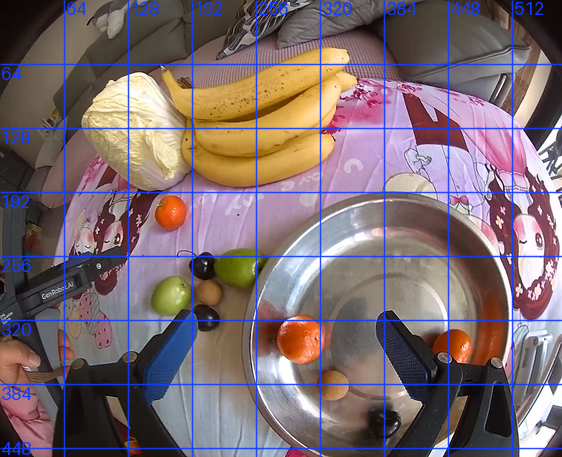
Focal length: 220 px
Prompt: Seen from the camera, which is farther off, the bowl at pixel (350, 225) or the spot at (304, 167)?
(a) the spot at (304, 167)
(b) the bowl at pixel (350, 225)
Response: a

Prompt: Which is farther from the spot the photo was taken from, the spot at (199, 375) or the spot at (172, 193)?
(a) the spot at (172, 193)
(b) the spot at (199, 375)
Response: a

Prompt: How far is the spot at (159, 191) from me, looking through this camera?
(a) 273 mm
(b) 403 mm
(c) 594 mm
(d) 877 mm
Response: a

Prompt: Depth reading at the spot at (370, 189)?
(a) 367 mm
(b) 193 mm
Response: b

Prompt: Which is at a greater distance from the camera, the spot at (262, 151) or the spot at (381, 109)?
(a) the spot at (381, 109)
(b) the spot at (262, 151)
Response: a

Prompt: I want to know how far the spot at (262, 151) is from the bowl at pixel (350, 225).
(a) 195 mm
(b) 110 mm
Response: b

